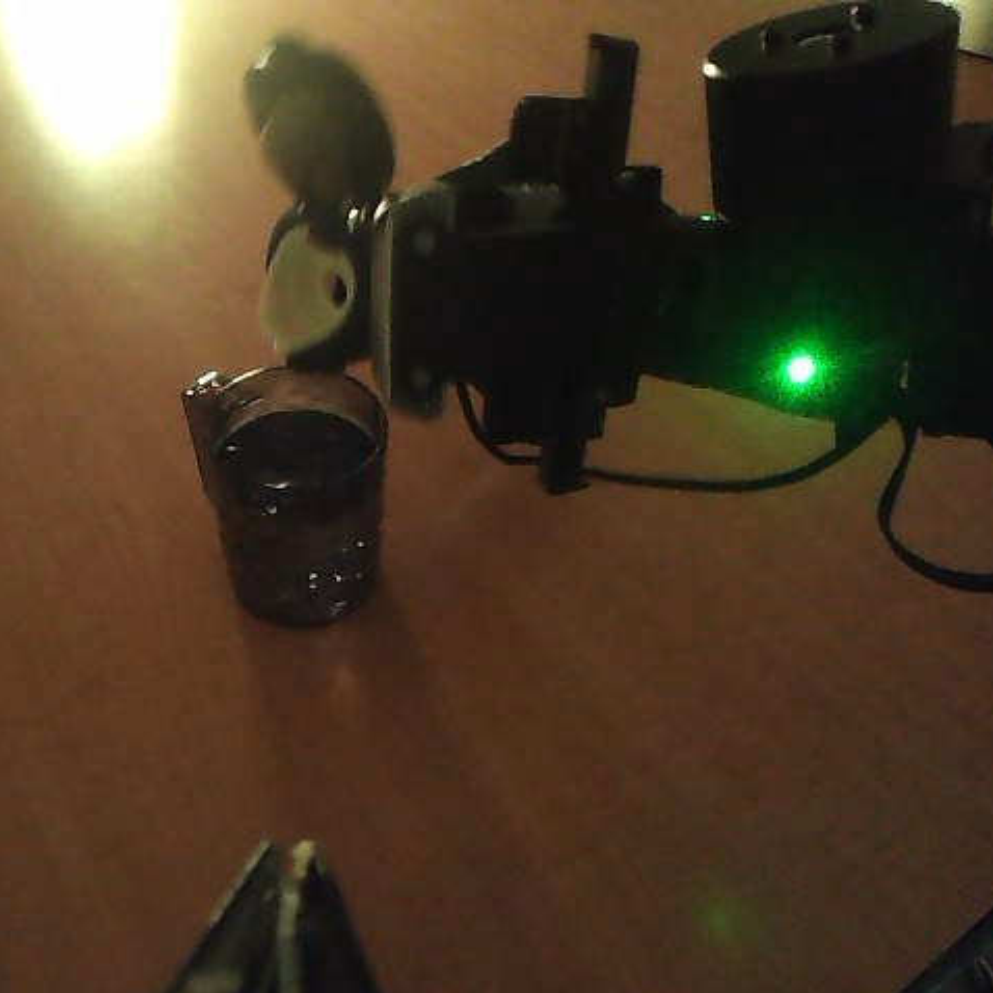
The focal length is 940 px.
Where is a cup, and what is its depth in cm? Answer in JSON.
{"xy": [300, 497], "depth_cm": 38.0}
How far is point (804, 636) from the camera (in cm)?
44.8
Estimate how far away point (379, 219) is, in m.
0.319
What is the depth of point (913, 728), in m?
0.416
